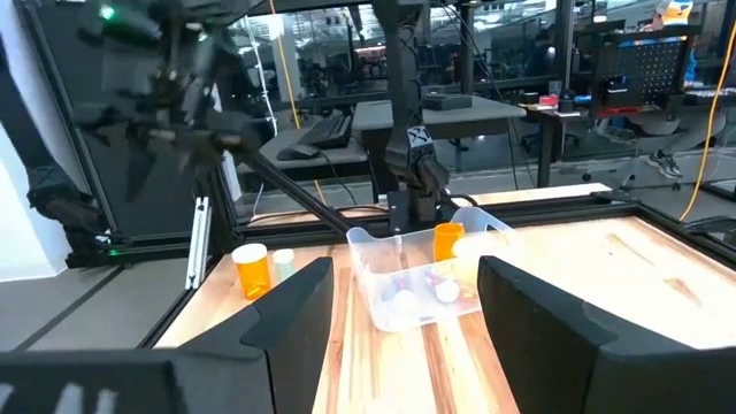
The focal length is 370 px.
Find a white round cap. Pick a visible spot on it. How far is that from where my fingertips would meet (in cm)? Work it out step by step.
Where the fingertips would meet: pixel (412, 270), depth: about 10.9 cm
White round cap: pixel (248, 253), depth: about 49.4 cm
Ahead = object depth - fingertip depth = 49.4 - 10.9 = 38.5 cm
Right of the fingertips: about -17.9 cm
Down from the fingertips: about 4.3 cm
Straight-line distance = sqrt(ahead^2 + right^2 + down^2) = sqrt(38.5^2 + (-17.9)^2 + 4.3^2) = 42.7 cm
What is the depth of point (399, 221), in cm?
64.2
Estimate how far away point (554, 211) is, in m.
0.667
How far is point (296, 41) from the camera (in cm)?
332.1
